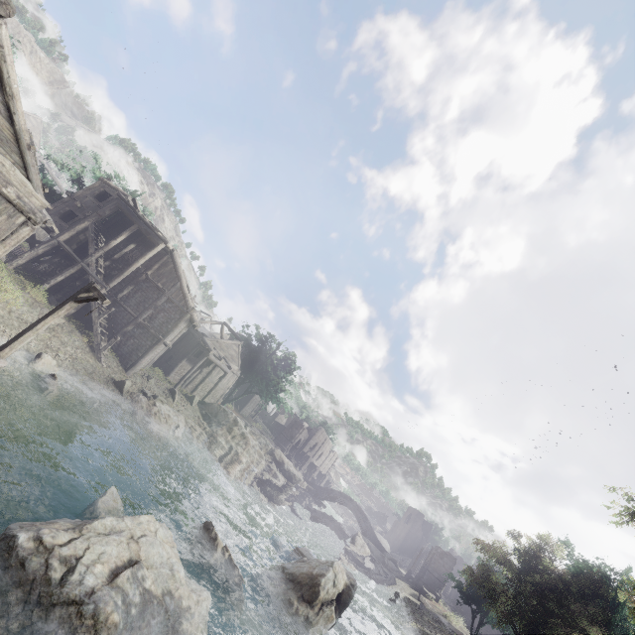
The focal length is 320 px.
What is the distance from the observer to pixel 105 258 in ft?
83.4

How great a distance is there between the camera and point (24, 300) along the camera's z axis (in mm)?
18812

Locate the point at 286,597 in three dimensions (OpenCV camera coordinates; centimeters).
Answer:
(-138, 1235, 1399)

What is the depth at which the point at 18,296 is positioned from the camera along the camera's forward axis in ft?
59.1

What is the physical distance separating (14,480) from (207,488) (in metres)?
14.6

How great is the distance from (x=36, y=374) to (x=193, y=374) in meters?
20.1

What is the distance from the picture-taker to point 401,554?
76.1 metres

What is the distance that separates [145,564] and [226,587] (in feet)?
17.7

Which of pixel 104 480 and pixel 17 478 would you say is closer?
pixel 17 478

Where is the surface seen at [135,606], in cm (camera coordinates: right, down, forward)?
(-436, 692, 760)

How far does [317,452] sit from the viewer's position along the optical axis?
3046 inches

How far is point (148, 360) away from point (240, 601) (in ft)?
63.1

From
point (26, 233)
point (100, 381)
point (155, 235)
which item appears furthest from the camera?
point (155, 235)

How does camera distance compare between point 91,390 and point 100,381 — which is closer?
point 91,390

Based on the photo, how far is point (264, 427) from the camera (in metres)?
63.0

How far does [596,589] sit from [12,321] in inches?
1639

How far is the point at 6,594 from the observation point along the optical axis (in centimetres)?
629

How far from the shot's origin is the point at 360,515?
174ft

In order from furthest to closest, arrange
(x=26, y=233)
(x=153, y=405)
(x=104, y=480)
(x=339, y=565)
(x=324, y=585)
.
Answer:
1. (x=153, y=405)
2. (x=339, y=565)
3. (x=324, y=585)
4. (x=104, y=480)
5. (x=26, y=233)

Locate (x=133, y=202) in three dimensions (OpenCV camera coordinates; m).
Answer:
(-14.16, -8.81, 24.42)

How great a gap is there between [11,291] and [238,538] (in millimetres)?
19704

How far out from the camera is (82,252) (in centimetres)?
2495

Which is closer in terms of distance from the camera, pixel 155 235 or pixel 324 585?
pixel 324 585
